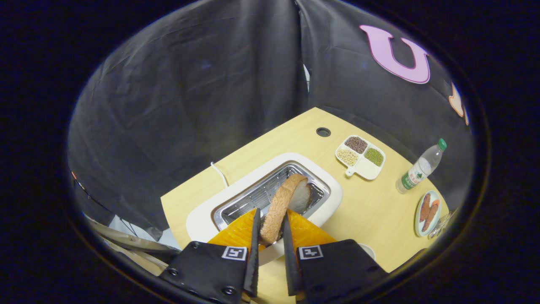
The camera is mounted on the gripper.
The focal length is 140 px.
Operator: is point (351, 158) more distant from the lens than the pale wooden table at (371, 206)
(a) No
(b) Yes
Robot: (b) Yes
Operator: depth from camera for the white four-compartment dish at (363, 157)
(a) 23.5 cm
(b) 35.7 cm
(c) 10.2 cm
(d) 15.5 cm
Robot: (b) 35.7 cm
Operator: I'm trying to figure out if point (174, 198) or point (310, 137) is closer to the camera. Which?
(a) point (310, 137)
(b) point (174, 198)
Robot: (b) point (174, 198)
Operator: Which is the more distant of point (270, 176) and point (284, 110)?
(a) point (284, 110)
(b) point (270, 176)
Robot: (a) point (284, 110)
